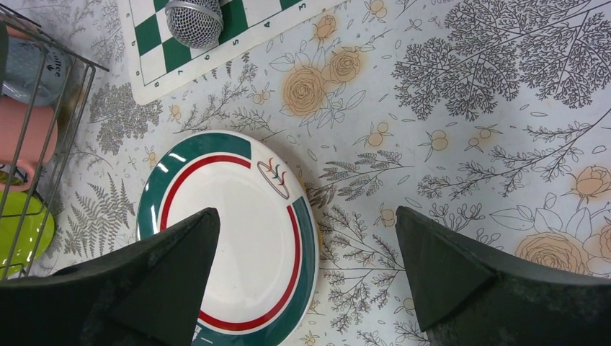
Input: camera to the spot at pixel (201, 64) distance pls
I need it in m. Roughly is fine.
Output: The spot at pixel (201, 64) is at a depth of 0.32 m.
Input: camera to the spot at pixel (360, 184) distance pls
I need it in m. Roughly is fine.
Output: The spot at pixel (360, 184) is at a depth of 0.25 m.
Input: camera to the spot at pixel (345, 107) distance pls
I need it in m. Roughly is fine.
Output: The spot at pixel (345, 107) is at a depth of 0.26 m.
Input: camera to the spot at pixel (512, 63) distance pls
I need it in m. Roughly is fine.
Output: The spot at pixel (512, 63) is at a depth of 0.21 m.
Input: camera to the spot at pixel (335, 321) distance pls
I need it in m. Roughly is fine.
Output: The spot at pixel (335, 321) is at a depth of 0.26 m.
Input: camera to the spot at pixel (297, 24) distance pls
I need it in m. Roughly is fine.
Output: The spot at pixel (297, 24) is at a depth of 0.28 m.
Input: What's the camera's distance to the spot at pixel (161, 64)? I need it in m. Roughly is fine.
Output: The estimated depth of the spot at pixel (161, 64) from the camera is 0.34 m.
Input: Checking: how far is the spot at pixel (512, 63) from the spot at pixel (297, 24)? I need it in m. Roughly is fine.
Output: Taking depth into account, the spot at pixel (512, 63) and the spot at pixel (297, 24) are 0.17 m apart.
